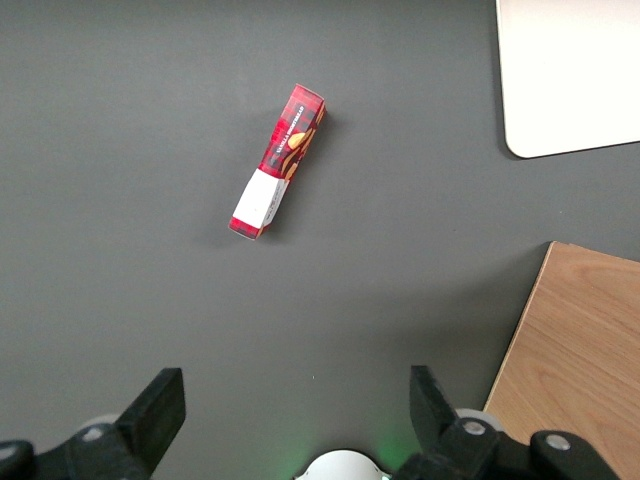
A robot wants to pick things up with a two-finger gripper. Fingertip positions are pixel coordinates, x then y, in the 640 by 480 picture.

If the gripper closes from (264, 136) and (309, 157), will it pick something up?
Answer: Yes

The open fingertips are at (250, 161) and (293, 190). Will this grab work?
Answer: Yes

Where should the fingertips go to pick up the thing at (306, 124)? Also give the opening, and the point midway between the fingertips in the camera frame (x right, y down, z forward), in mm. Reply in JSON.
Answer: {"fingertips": [[254, 153], [294, 184]], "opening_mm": 70, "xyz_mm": [-66, -106, 538]}

